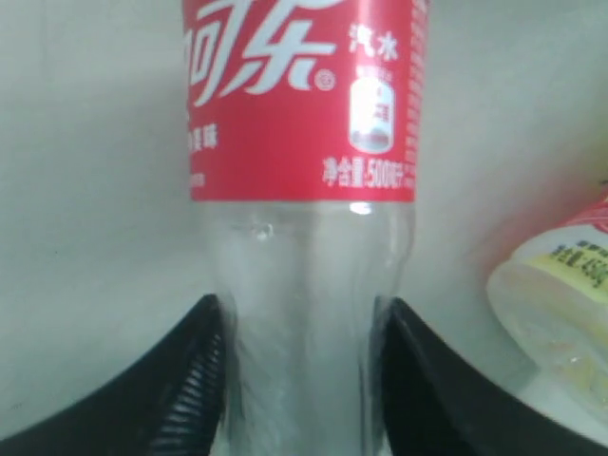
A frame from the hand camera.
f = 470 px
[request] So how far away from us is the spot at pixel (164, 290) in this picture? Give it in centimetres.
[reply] About 15.0 cm from the camera.
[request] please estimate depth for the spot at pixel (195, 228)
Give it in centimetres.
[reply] 15.0 cm from the camera.
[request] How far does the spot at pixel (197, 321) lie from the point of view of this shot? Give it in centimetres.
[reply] About 10.6 cm from the camera.
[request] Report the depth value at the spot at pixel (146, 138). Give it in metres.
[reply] Depth: 0.148 m.
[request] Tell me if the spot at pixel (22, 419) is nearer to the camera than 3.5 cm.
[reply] no
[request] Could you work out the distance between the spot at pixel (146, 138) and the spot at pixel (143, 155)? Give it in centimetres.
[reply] Around 0.5 cm.
